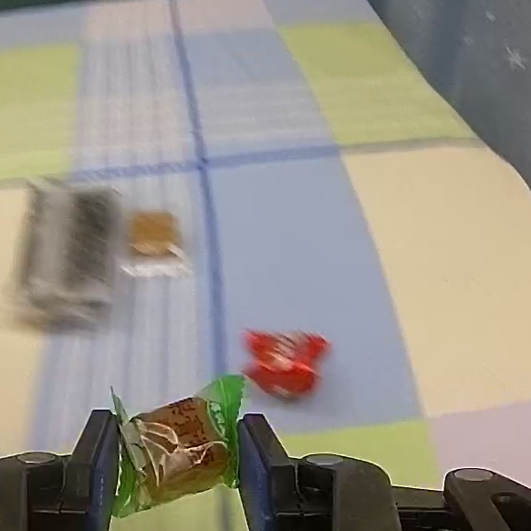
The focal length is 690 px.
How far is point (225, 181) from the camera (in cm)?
35.4
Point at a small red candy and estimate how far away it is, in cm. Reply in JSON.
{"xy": [282, 369], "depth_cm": 24.2}
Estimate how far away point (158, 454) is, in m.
0.132
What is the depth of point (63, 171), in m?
0.370
